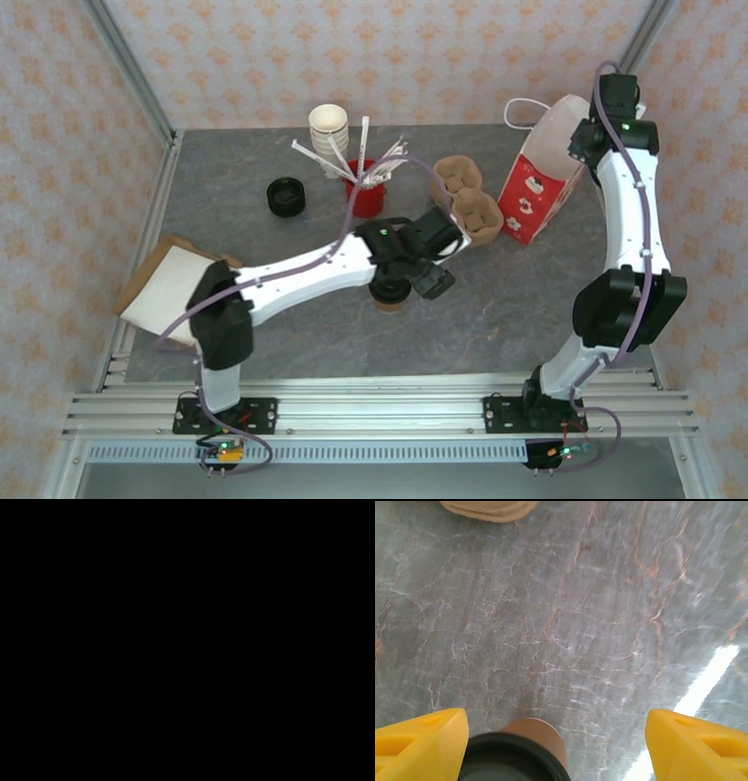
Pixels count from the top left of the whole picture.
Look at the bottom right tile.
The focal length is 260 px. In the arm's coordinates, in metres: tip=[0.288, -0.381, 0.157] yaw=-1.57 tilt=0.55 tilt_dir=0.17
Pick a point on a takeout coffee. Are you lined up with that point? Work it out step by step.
Takeout coffee: at (514, 756)
Spot straight below the gripper: (573, 677)
Offset right in the image ≈ -0.030 m
Offset up in the image ≈ -0.034 m
Image right, in the arm's axes = (cos(yaw), sin(yaw)) = (cos(-1.57), sin(-1.57)) = (0.001, -1.000)
Image up, in the arm's axes = (-sin(yaw), cos(yaw)) = (1.000, 0.001)
Move = offset right · image right + offset up · image up = -0.030 · (0.001, -1.000) + (-0.034) · (1.000, 0.001) = (-0.034, 0.030) m
New position = tip + move = (0.288, -0.381) + (-0.034, 0.030) = (0.254, -0.351) m
Distance to move = √((-0.034)² + 0.030²) = 0.045 m
Lined up (within 0.02 m)? 0.045 ≥ 0.02, so no
